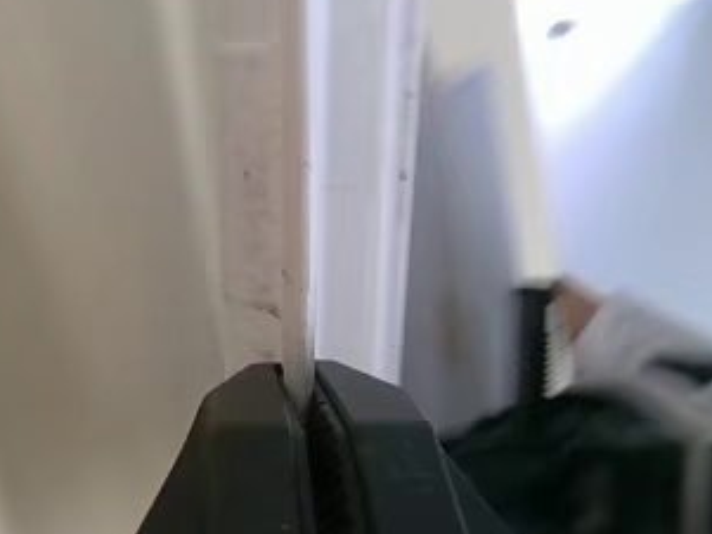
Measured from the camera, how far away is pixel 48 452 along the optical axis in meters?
0.158

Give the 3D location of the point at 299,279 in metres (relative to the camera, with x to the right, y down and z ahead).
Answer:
(-0.006, 0.001, 0.091)

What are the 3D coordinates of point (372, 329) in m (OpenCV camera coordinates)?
(0.002, 0.007, 0.106)

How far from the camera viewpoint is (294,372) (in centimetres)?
8.9

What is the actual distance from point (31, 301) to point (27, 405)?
19mm

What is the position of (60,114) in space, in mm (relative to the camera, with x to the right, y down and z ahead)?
(-56, -29, 174)

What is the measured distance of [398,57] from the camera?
0.097 meters

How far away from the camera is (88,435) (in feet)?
0.558

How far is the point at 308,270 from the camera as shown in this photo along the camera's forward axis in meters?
0.091

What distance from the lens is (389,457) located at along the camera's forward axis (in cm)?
7.5

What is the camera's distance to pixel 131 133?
0.197 metres

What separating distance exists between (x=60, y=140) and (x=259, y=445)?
11.6 centimetres

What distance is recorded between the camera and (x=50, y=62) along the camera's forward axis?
173mm

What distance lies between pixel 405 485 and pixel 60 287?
4.44 inches

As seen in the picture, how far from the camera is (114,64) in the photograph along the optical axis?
0.194 metres
